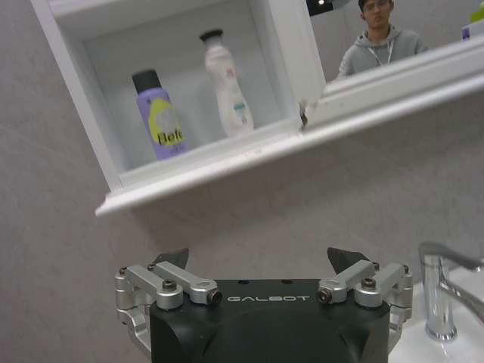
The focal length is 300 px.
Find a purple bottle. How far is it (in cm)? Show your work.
Pixel: (162, 124)
Opposite edges: (142, 71), (173, 156)
Size in the image = sqrt((173 - 142)^2 + (156 - 71)^2) = 90 px
Real size: about 10.2 cm
Depth = focal length * real size / size in the image = 300 * 10.2 / 90 = 34.0 cm
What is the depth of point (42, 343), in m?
0.45
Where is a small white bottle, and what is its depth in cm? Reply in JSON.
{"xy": [234, 111], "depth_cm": 36.3}
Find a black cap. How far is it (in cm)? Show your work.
Pixel: (145, 79)
Opposite edges: (134, 84), (158, 77)
Size in the image = sqrt((158 - 134)^2 + (84 - 77)^2) = 25 px
Real size: about 2.7 cm
Depth = focal length * real size / size in the image = 300 * 2.7 / 25 = 32.4 cm
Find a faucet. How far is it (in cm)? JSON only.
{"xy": [442, 317], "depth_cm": 41.5}
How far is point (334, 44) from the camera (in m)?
0.38
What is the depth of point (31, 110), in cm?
39.2
